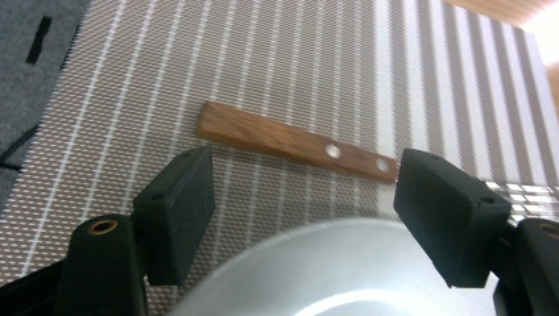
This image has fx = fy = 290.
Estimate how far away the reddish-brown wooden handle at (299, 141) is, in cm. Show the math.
Physical size: about 1.4 cm
Opposite edges: (294, 160), (303, 129)
Size in the image = sqrt((303 - 294)^2 + (160 - 129)^2) = 32 px
Depth = focal length * physical size / size in the image = 290 * 1.4 / 32 = 12.7 cm
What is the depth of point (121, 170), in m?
0.12
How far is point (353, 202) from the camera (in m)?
0.14
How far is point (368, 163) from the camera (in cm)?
14.0
